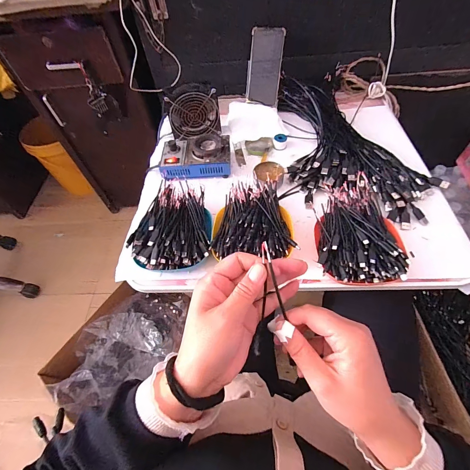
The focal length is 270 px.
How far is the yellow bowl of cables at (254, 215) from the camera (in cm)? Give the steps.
Edge pixels: (211, 244), (297, 244)
Actual span across the view ≈ 15.4 cm
Apparent span = 297 - 211 = 86 px
Depth = focal length * actual span / apparent span = 270 * 15.4 / 86 = 48.3 cm
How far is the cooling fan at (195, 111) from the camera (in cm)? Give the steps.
Edge pixels: (163, 108), (219, 108)
Actual span across the view ≈ 13.1 cm
Apparent span = 219 - 163 = 56 px
Depth = focal length * actual span / apparent span = 270 * 13.1 / 56 = 63.2 cm
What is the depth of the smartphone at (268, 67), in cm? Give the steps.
Edge pixels: (270, 27), (260, 103)
Actual span across the view ≈ 19.2 cm
Apparent span = sqrt((270 - 260)^2 + (103 - 27)^2) = 77 px
Depth = focal length * actual span / apparent span = 270 * 19.2 / 77 = 67.3 cm
